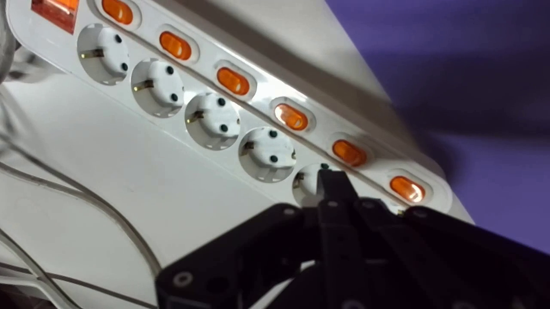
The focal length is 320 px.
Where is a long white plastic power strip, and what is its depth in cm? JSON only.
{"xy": [111, 53], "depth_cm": 22.4}
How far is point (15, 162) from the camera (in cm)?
32.7
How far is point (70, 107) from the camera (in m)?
0.282
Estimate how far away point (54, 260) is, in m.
0.379
